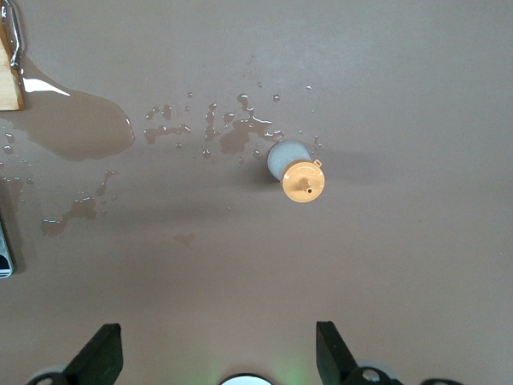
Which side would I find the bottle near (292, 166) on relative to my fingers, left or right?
right

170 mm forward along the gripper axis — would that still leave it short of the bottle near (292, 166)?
yep

